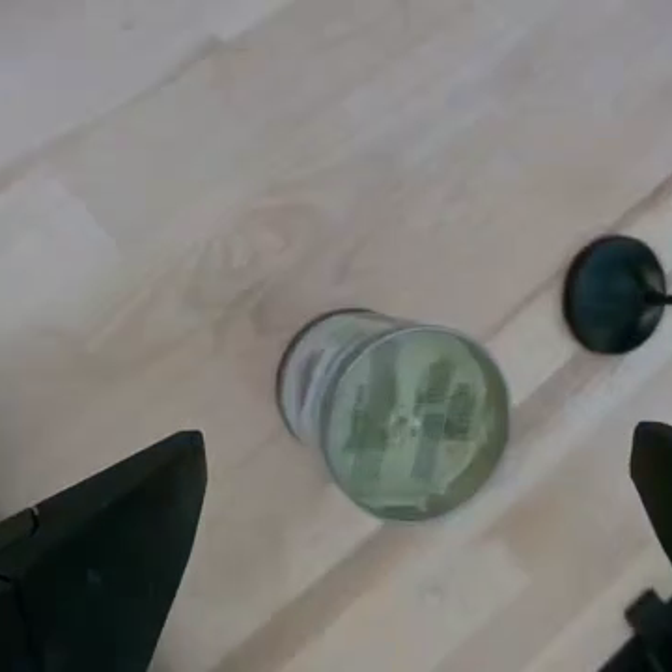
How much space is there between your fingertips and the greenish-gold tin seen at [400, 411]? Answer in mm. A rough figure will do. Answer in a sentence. Distance from the claw tips to the greenish-gold tin seen at [400, 411] is estimated at 107 millimetres.
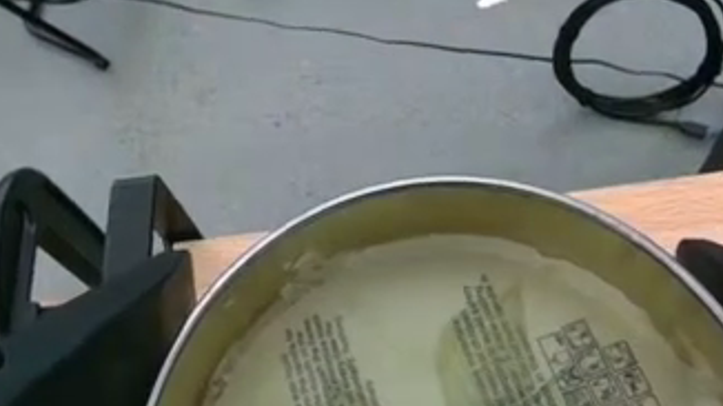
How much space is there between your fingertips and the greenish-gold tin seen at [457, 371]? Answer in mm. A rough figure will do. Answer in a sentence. Distance from the claw tips to the greenish-gold tin seen at [457, 371] is estimated at 16 millimetres.
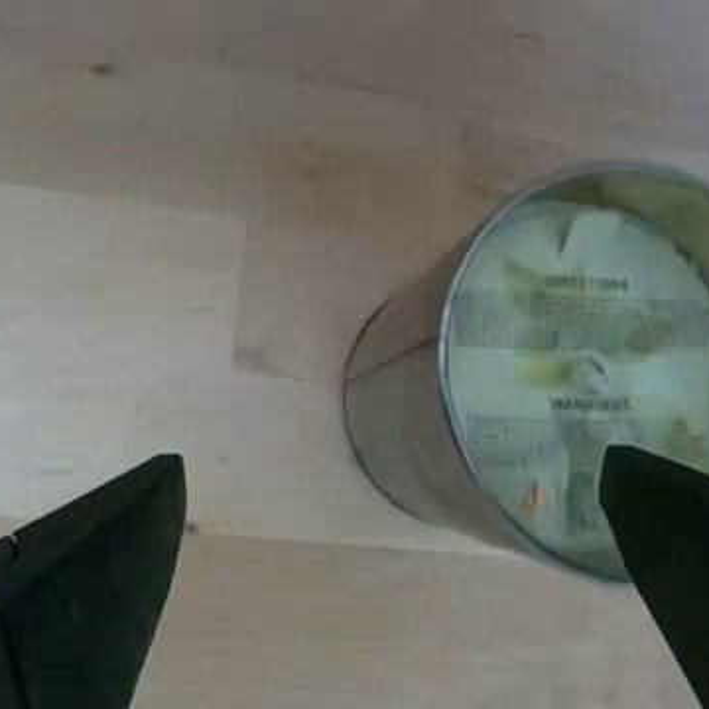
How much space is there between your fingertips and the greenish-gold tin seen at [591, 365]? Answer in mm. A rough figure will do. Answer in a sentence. Distance from the claw tips to the greenish-gold tin seen at [591, 365] is estimated at 48 millimetres.
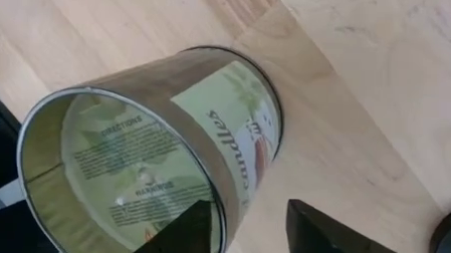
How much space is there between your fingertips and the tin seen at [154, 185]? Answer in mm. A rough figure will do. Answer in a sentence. Distance from the claw tips to the tin seen at [154, 185] is estimated at 37 millimetres.
